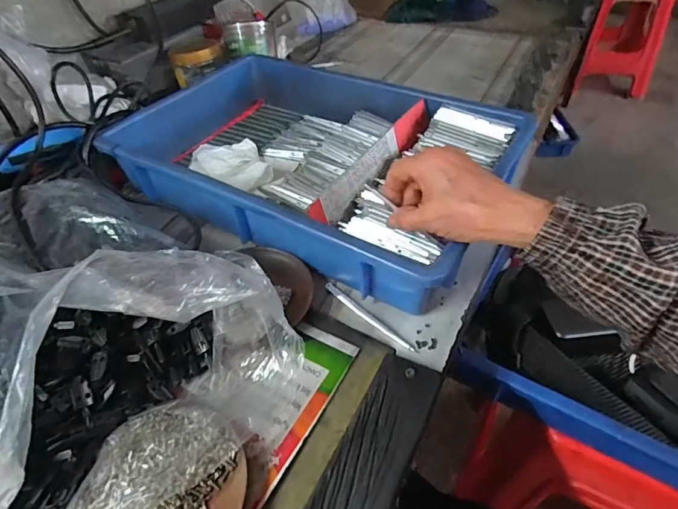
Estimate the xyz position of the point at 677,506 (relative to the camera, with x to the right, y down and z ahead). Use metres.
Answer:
(0.320, 0.238, 0.406)

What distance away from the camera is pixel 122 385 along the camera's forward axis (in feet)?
1.099

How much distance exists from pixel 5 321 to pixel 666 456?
1.633 feet

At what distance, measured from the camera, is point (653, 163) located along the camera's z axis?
4.683ft

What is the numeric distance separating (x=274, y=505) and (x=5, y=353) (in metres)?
0.190

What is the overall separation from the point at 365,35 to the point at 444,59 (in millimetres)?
183

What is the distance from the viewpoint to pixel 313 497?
0.929 ft

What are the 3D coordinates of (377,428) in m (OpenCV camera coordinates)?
(0.028, 0.126, 0.313)

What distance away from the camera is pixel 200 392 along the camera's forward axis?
0.348 metres

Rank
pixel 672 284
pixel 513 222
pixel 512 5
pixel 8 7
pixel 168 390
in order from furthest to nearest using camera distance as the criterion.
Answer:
pixel 512 5 > pixel 8 7 > pixel 168 390 > pixel 513 222 > pixel 672 284

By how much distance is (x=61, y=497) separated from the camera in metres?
0.271

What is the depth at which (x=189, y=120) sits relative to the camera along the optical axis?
0.600 metres

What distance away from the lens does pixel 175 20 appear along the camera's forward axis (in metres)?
0.679

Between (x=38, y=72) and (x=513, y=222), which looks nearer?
(x=513, y=222)

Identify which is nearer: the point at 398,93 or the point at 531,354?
the point at 531,354

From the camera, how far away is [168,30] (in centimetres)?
67.7

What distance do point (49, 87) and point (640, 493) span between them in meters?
0.794

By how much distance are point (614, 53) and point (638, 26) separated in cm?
18.1

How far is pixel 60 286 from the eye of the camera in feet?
0.855

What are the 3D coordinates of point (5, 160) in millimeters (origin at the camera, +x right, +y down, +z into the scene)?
(-382, -108, 493)

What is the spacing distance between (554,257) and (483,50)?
2.136 feet

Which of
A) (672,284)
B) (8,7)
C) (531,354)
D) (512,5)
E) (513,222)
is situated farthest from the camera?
(512,5)
